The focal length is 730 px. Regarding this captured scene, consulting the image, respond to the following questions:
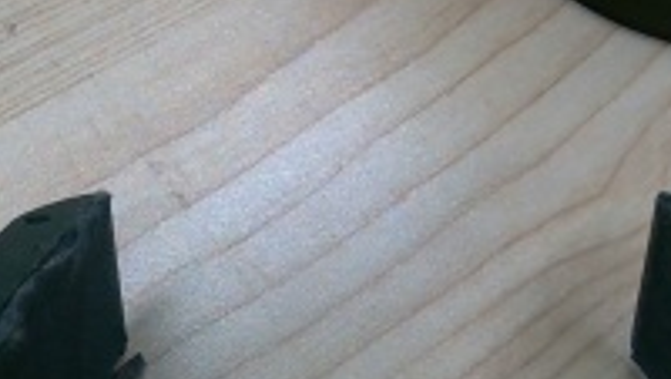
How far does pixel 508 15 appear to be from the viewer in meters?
0.14

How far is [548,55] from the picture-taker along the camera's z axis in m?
0.13

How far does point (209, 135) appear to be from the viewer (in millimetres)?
118

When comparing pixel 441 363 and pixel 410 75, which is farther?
pixel 410 75

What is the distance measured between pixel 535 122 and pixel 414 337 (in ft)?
0.14

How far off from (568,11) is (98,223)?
0.310 feet

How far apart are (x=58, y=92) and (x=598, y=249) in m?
0.09

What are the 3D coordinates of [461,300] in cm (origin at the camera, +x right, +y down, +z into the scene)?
(1.8, 1.6, 10.6)

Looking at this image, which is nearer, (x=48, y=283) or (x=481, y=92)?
(x=48, y=283)

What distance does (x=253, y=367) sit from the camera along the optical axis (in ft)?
0.32

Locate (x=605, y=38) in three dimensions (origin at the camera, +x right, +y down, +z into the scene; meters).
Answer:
(0.048, -0.027, 0.134)

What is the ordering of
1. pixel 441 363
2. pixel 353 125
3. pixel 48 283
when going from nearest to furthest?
pixel 48 283
pixel 441 363
pixel 353 125

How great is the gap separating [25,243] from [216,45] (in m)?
0.06

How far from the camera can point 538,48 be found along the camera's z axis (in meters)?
0.13

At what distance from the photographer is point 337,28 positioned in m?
0.13

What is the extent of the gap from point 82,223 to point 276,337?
0.109 ft

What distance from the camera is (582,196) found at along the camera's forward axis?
116 mm

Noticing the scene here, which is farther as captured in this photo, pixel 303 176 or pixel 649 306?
pixel 303 176

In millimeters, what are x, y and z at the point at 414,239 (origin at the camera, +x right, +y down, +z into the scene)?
(12, 8, 110)

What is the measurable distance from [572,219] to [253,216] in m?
0.05

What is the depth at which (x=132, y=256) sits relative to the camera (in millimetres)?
106

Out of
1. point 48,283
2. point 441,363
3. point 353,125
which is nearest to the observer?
point 48,283

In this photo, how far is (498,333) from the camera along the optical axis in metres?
0.10
